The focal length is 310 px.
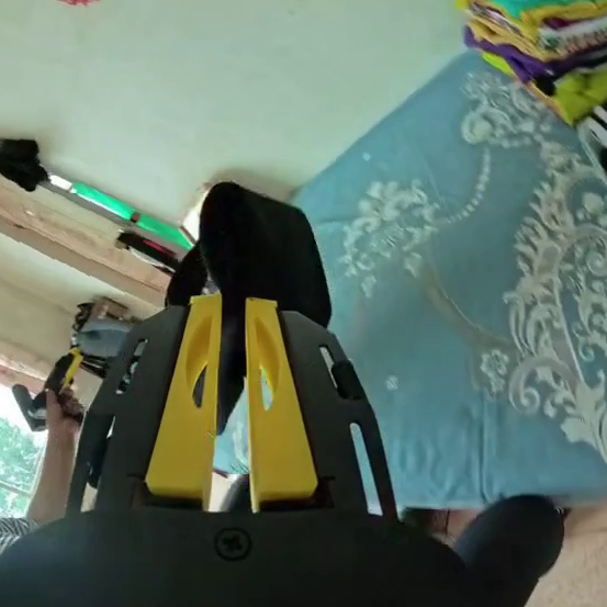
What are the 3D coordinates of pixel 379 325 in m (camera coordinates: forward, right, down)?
(0.553, 0.137, 0.038)

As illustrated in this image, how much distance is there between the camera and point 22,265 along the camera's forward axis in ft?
6.164

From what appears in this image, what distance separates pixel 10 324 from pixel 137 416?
11.156 ft

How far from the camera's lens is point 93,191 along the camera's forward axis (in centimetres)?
119.9

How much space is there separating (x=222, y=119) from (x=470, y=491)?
1108mm

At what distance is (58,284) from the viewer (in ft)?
6.798

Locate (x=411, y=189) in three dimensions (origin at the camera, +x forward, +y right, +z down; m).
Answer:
(0.626, 0.237, -0.239)

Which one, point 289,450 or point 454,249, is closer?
point 289,450

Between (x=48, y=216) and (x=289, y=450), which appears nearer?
(x=289, y=450)

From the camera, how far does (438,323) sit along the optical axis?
1.489ft

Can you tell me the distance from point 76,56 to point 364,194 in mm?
1041

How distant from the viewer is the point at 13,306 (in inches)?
83.79

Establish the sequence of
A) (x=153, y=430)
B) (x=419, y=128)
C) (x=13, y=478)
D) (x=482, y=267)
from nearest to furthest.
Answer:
1. (x=153, y=430)
2. (x=482, y=267)
3. (x=419, y=128)
4. (x=13, y=478)

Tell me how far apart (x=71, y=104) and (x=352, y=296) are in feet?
3.958

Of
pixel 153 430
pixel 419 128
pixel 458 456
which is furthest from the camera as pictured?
pixel 419 128

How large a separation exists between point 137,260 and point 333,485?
1.973 m

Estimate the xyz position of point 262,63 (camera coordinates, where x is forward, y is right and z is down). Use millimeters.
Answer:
(723, -80, -684)

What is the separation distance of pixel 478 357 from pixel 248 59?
907 millimetres

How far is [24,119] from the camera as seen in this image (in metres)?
0.798

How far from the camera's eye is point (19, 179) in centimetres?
92.7

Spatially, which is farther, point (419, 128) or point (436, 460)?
point (419, 128)

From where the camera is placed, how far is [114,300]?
2123mm

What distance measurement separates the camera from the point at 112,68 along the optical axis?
2.303 feet
